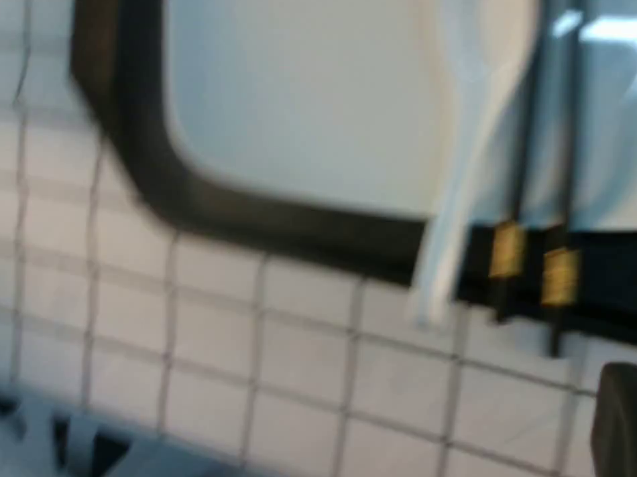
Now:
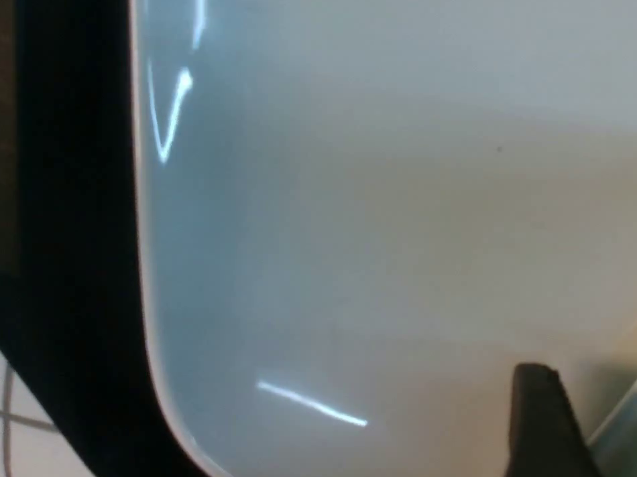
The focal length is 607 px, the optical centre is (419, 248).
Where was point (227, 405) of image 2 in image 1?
[236, 170]
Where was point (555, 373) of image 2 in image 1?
on the gripper
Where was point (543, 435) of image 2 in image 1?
on the gripper
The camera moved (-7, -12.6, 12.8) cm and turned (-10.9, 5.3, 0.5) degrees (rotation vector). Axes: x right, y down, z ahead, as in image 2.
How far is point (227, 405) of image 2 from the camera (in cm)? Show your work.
Same point in image 1: (236, 170)
Lens distortion: small
With the camera's turn undone = (236, 170) rotated by (10.9, -5.3, -0.5) degrees = (161, 45)
Shift in y = 45 - 405 = -360 px
Pixels from centre = 45 - 248 = -203 px
Depth = (focal length * move down - pixels from centre * move ahead) / shift = (607 * (-12.6) - (-203) * 12.8) / (-360) = (-7648.2 - (-2598.4)) / (-360) = -5049.8 / (-360) = 14.0 cm
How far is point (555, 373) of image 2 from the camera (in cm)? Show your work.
Same point in image 1: it moves with the camera, so can't triangulate
Estimated depth ≈ 10.3 cm
